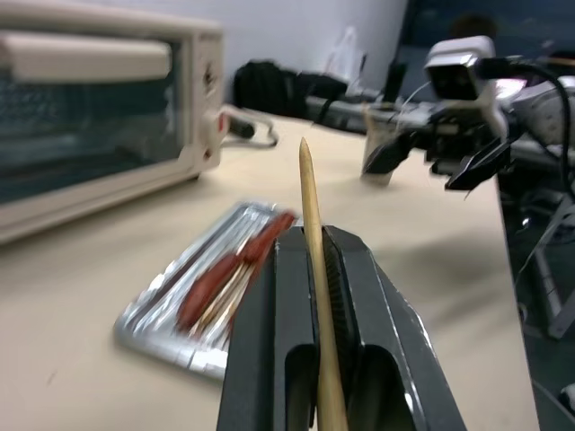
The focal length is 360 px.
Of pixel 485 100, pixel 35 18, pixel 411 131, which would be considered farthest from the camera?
pixel 411 131

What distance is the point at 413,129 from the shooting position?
0.35 m

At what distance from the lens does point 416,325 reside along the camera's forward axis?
6.4 cm

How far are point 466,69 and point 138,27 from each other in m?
0.27

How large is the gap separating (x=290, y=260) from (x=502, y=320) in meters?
0.29

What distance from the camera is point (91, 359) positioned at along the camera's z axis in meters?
0.21

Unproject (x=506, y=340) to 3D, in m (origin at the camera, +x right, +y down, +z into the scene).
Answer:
(0.173, 0.097, 0.271)

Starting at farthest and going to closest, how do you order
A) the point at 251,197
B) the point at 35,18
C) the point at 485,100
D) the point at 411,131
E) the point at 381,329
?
the point at 251,197
the point at 411,131
the point at 485,100
the point at 35,18
the point at 381,329

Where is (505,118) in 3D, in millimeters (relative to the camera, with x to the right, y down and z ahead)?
(202, -91, 318)

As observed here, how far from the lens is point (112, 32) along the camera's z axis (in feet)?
0.91

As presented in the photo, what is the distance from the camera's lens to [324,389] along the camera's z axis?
0.07 meters

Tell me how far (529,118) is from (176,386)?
1.178 ft

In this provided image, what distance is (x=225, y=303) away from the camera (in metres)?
0.26

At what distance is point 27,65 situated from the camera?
22.9cm

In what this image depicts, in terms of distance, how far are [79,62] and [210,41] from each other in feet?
0.56

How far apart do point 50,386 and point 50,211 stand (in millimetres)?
151

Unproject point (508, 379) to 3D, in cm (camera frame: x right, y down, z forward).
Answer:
(15.5, 11.2, 23.8)

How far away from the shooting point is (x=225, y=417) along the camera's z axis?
53 millimetres

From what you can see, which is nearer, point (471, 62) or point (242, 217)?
point (471, 62)

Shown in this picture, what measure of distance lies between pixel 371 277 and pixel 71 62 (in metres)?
0.25

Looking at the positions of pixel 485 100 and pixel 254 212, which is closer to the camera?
pixel 485 100

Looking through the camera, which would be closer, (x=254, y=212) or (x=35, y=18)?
(x=35, y=18)

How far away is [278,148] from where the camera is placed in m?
0.65
